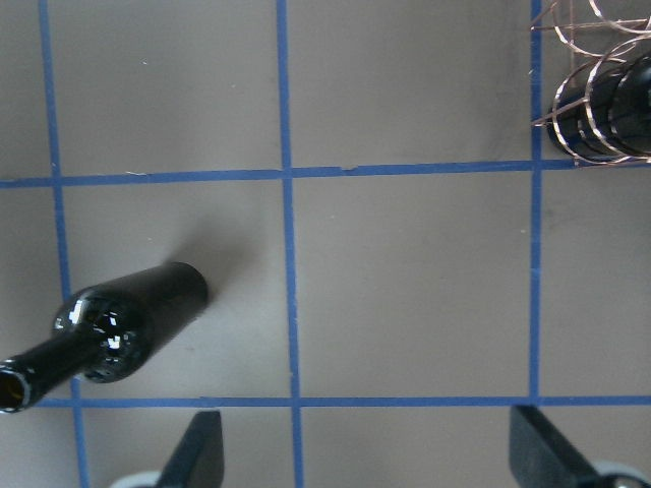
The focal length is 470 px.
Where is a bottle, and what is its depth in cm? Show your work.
Position in the image: (109, 327)
Opposite edges: (85, 289), (113, 380)
Apparent size = sqrt((113 - 85)**2 + (380 - 289)**2) = 95 px
Real size ~ 6.9 cm
Distance from the camera = focal length * real size / apparent size = 470 * 6.9 / 95 = 34.1 cm
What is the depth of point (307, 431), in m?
0.497
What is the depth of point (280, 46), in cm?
45.9
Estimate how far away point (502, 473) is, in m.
0.489
